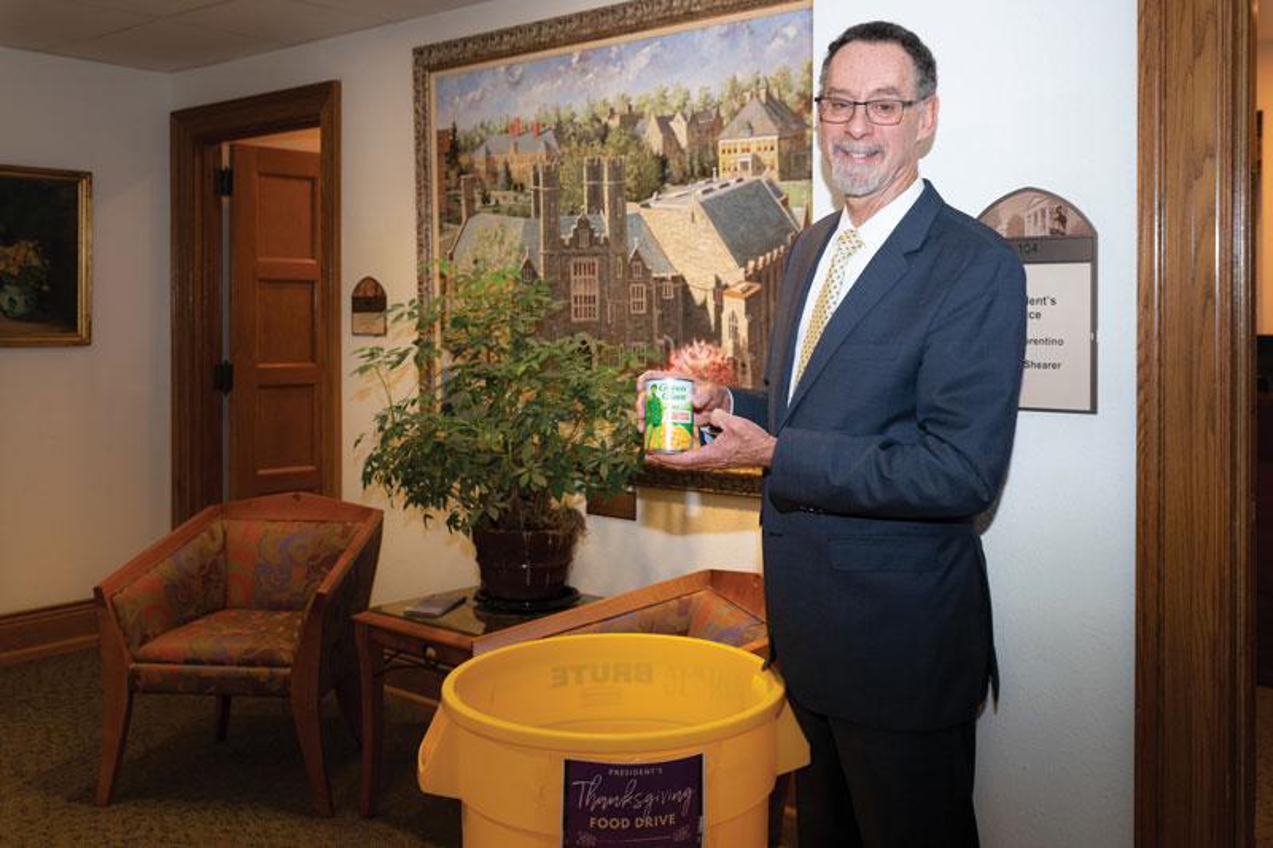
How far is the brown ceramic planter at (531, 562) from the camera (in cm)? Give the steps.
Opposite edges: (473, 544), (577, 544)
True size ≈ 28.2 cm
Size in pixels = 577 − 473 = 104 px
Focal length ≈ 1090 px
Distance from the camera = focal length × true size / size in pixels = 1090 × 28.2 / 104 = 295.6 cm
